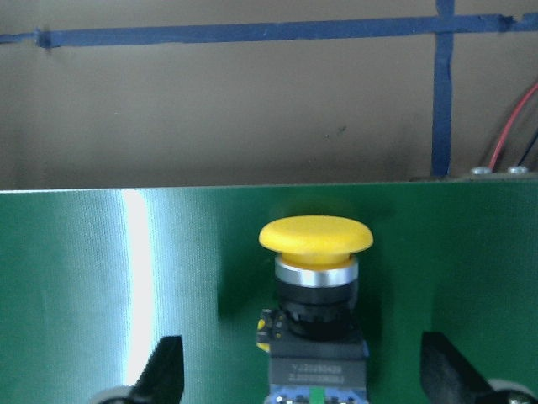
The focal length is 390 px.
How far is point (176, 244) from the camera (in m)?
0.168
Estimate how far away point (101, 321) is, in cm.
17.3
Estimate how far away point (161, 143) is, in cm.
23.8
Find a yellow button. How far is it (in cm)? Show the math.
Location: (311, 241)
Endpoints: (260, 242), (372, 242)
Size in pixels = 372 - 260 = 112 px
Physical size: about 4.3 cm
Depth = focal length * physical size / size in pixels = 390 * 4.3 / 112 = 15.0 cm
